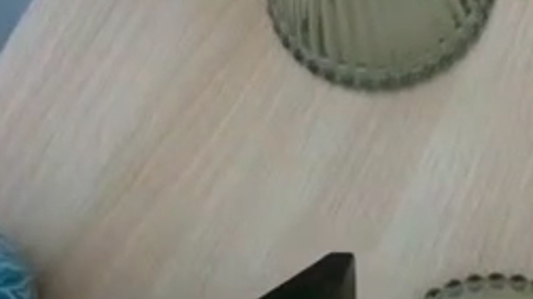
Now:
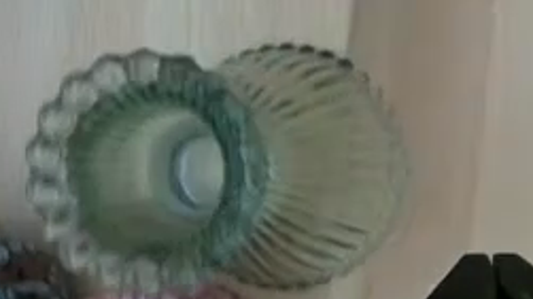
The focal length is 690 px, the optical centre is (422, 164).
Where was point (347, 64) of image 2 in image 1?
out of view
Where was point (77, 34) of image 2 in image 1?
[327, 193]
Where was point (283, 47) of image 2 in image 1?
out of view
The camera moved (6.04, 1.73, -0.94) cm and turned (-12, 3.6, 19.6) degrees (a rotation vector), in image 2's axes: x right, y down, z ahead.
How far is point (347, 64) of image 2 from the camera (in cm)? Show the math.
In image 1: out of view, so can't triangulate
Depth by eye ≈ 19.8 cm
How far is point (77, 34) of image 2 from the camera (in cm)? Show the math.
In image 1: (327, 193)
Lens distortion: small
Corrected for the turn = (327, 193) rotated by (12, -3.6, -19.6) degrees = (273, 88)
Disparity in x = 273 − 77 = 196 px
Pixels from centre = 273 − 422 = -149 px
Depth = (focal length × move right − pixels from centre × move ahead) / disparity = (690 × 6.04 − (-149) × (-0.94)) / 196 = (4167.6 − 140.06) / 196 = 4027.54 / 196 = 20.5 cm
